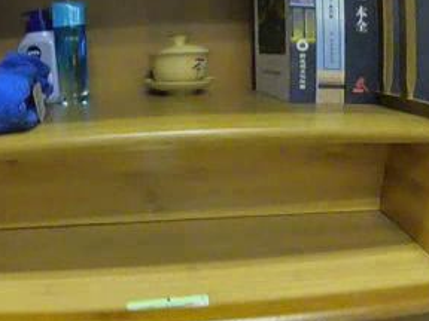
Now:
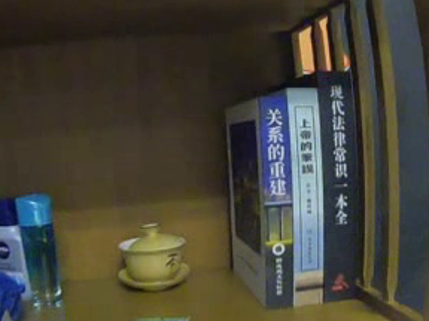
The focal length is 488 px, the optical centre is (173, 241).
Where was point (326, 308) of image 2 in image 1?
[348, 106]
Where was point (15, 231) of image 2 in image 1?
[48, 34]
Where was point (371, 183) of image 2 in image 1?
[389, 5]
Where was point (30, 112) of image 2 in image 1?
out of view
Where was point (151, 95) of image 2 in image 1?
out of view
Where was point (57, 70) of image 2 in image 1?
out of view
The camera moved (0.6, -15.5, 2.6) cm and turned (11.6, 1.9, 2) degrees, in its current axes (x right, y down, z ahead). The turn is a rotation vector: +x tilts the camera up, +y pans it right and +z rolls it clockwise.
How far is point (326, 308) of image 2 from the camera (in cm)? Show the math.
Match in image 1: (348, 106)
Lens distortion: too large to triangulate
Depth by eye ≈ 50.4 cm
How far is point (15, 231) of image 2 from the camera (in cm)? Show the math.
Match in image 1: (48, 34)
Lens distortion: too large to triangulate
Depth by eye ≈ 56.7 cm
